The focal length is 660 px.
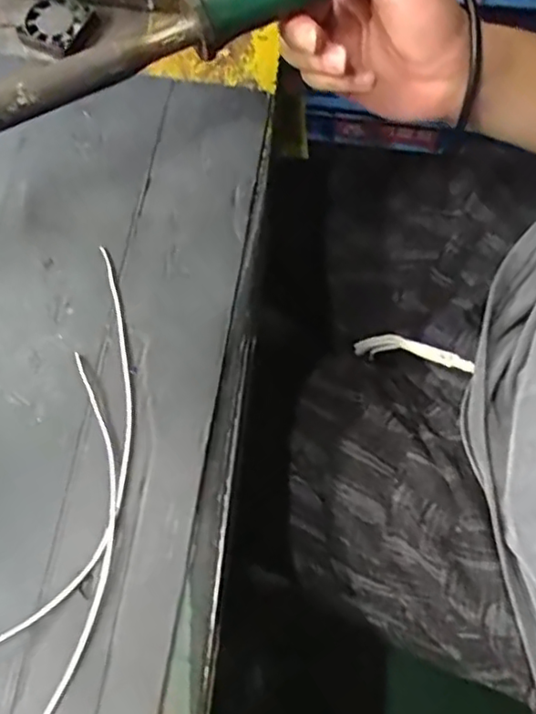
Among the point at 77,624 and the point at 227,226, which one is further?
the point at 227,226

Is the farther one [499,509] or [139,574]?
[499,509]

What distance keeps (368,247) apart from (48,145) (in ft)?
0.849

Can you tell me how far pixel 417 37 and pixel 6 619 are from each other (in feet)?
1.196

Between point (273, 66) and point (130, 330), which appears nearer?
point (130, 330)

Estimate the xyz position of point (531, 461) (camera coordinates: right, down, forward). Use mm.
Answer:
(146, 57, 366)

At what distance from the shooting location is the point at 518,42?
0.357 m

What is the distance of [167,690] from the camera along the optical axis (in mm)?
319

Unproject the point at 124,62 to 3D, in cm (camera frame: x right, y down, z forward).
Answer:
(-7.3, -14.9, 32.6)

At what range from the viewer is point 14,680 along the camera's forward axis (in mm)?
321

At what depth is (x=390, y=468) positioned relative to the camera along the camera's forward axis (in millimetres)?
431

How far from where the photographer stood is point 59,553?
0.340 metres

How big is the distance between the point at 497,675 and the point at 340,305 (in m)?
0.280

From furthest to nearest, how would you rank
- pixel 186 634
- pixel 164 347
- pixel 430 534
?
1. pixel 430 534
2. pixel 164 347
3. pixel 186 634

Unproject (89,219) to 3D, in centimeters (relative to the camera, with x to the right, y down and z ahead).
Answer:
(-10.5, -8.1, 38.4)

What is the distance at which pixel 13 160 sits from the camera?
386mm

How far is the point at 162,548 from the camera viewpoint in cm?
33.6

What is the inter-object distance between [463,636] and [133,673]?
0.204 m

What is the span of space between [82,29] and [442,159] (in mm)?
286

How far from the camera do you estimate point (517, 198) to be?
48.2 centimetres

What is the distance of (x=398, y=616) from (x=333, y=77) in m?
0.334

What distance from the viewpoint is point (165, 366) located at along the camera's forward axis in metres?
0.358

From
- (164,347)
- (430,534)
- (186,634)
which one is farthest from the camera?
(430,534)
